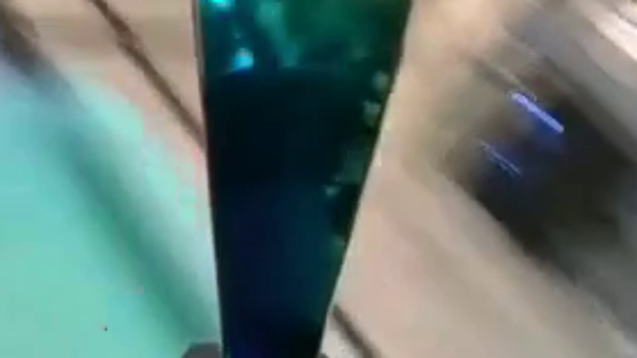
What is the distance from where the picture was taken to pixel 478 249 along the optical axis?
101.34 inches

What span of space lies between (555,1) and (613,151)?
0.59 m

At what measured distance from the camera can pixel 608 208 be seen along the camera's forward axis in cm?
283.6

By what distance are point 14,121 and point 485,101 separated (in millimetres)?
2723

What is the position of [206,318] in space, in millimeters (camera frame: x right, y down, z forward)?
(-66, 82, 428)

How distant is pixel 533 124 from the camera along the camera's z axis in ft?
9.67

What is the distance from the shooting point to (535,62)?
296.2 centimetres

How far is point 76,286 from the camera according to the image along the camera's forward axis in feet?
1.32

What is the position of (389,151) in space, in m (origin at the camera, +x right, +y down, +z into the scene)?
(0.236, -0.090, 2.741)

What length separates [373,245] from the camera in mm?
2226

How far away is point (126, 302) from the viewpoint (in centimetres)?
41.6

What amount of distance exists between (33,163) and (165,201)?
92mm

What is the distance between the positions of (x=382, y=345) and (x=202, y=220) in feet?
5.11

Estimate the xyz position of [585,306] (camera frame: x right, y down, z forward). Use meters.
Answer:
(0.904, 0.451, 2.722)

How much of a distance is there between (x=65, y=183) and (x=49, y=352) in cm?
13.0

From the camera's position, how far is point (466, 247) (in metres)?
2.55

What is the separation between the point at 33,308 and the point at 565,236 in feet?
8.99

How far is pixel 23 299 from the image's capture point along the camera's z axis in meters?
0.37
